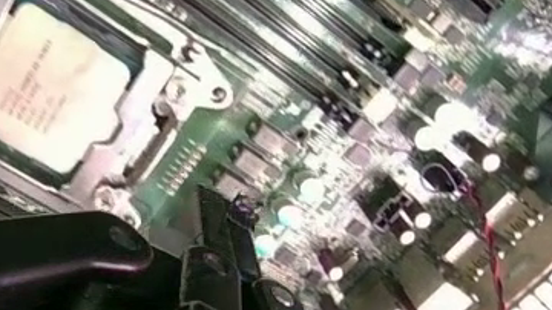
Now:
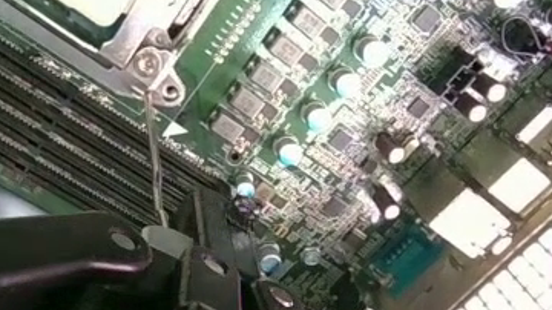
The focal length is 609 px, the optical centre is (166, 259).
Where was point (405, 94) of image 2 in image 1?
[343, 217]
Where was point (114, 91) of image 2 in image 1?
hidden
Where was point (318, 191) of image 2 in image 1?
hidden
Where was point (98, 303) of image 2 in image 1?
on the gripper
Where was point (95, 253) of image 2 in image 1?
on the gripper
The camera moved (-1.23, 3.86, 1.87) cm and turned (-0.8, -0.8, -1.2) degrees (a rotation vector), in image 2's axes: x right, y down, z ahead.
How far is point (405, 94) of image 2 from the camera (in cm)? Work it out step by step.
Same point in image 1: (343, 217)
Lens distortion: small
With the camera's turn undone = (343, 217) rotated by (0.8, 0.8, 1.2) degrees = (353, 212)
Shift in y = 212 − 94 = 118 px
Pixels from centre = 212 − 259 = -47 px
Depth = (focal length × move down − pixels from centre × move ahead) / shift = (609 × 3.86 − (-47) × 1.87) / 118 = (2350.74 − (-87.89)) / 118 = 2438.63 / 118 = 20.7 cm
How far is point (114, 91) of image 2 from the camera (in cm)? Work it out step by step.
Same point in image 1: hidden, so can't triangulate
Estimated depth ≈ 20.3 cm
